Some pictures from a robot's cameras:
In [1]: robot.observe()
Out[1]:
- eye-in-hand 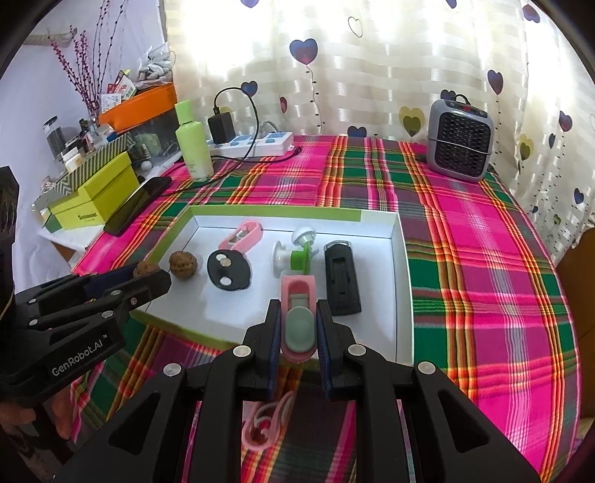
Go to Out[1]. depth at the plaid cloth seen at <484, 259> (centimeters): 19
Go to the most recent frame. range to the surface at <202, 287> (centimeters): 21
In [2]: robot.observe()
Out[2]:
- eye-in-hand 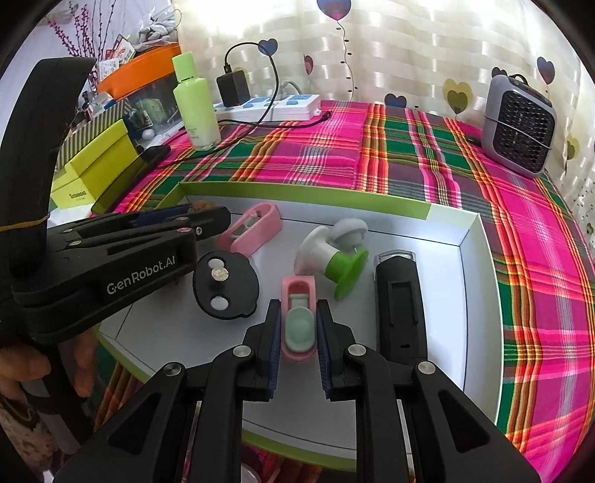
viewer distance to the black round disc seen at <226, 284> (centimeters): 13
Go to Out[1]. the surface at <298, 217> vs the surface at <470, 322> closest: surface at <470, 322>
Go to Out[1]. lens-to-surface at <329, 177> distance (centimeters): 33
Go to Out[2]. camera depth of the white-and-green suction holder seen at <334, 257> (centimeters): 12
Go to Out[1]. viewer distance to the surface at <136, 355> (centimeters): 16
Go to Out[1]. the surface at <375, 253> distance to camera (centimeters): 22
